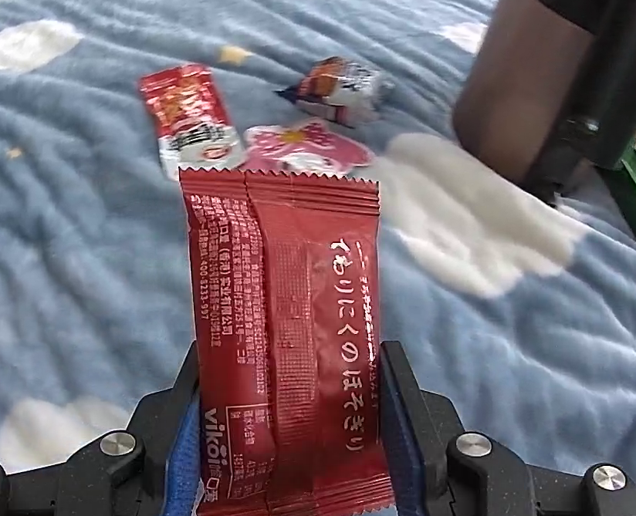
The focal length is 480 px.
camera range to the red snack packet located at (282, 330): 0.10 meters
farther target (the point at (106, 133), the point at (199, 235)): the point at (106, 133)
the point at (128, 354) camera range: 0.26 meters
